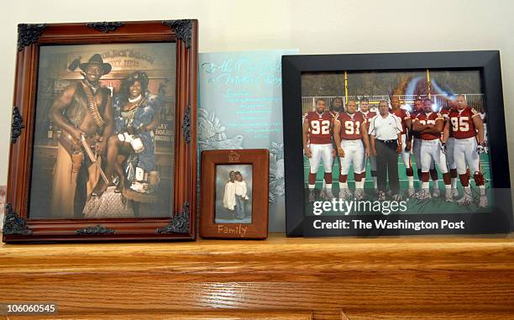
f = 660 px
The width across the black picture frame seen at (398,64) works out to 0.305 metres.
